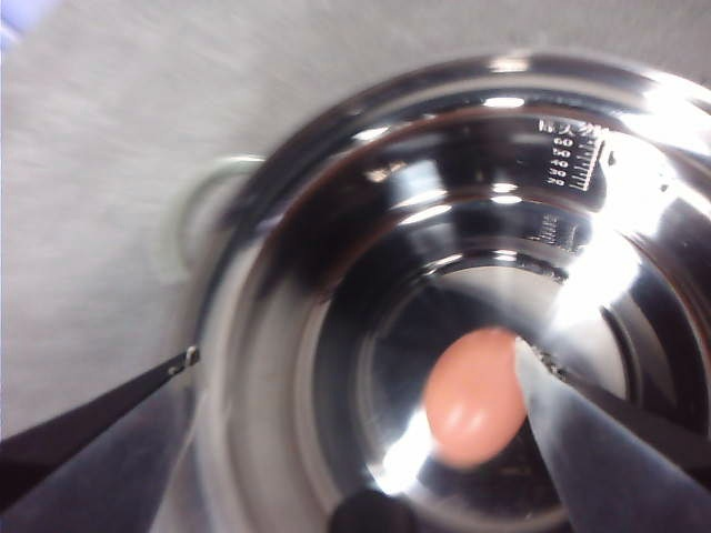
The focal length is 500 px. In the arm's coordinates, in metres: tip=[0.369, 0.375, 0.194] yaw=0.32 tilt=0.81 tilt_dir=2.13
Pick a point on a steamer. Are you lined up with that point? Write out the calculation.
Steamer: at (332, 332)
Where the gripper would land if it went straight down: (432, 426)
Gap right in the image ≈ -0.041 m
Gap up in the image ≈ 0.039 m
Image right, in the arm's axes = (cos(yaw), sin(yaw)) = (cos(0.32), sin(0.32)) = (0.949, 0.315)
Image up, in the arm's axes = (-sin(yaw), cos(yaw)) = (-0.315, 0.949)
Move = gap right × image right + gap up × image up = -0.041 × (0.949, 0.315) + 0.039 × (-0.315, 0.949) = (-0.051, 0.024) m
Target = tip + move = (0.369, 0.375) + (-0.051, 0.024) = (0.318, 0.399) m
Length of the move = √((-0.051)² + 0.024²) = 0.056 m
Lined up (within 0.02 m)? 0.056 ≥ 0.02, so no
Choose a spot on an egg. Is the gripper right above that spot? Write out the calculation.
Egg: at (477, 396)
Where the gripper would land if it went straight down: (432, 426)
Gap right in the image ≈ 0.027 m
Gap up in the image ≈ 0.003 m
Image right, in the arm's axes = (cos(yaw), sin(yaw)) = (cos(0.32), sin(0.32)) = (0.949, 0.315)
Image up, in the arm's axes = (-sin(yaw), cos(yaw)) = (-0.315, 0.949)
Move = gap right × image right + gap up × image up = 0.027 × (0.949, 0.315) + 0.003 × (-0.315, 0.949) = (0.025, 0.011) m
Target = tip + move = (0.369, 0.375) + (0.025, 0.011) = (0.394, 0.386) m
Length of the move = √(0.025² + 0.011²) = 0.027 m
Lined up (within 0.02 m)? 0.027 ≥ 0.02, so no
